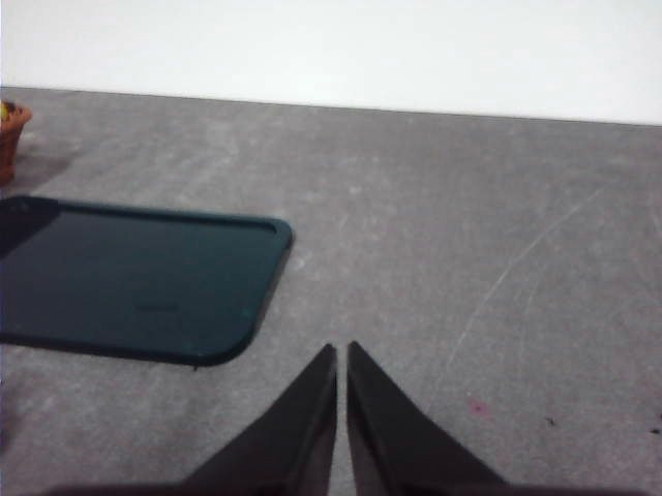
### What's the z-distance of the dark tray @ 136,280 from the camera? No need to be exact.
Maybe 33 centimeters.

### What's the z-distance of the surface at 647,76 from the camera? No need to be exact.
Maybe 63 centimeters.

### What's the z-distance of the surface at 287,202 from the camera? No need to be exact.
Maybe 44 centimeters.

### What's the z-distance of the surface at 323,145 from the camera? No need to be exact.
Maybe 57 centimeters.

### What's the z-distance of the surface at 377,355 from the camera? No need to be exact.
Maybe 28 centimeters.

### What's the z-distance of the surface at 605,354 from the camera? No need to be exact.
Maybe 29 centimeters.

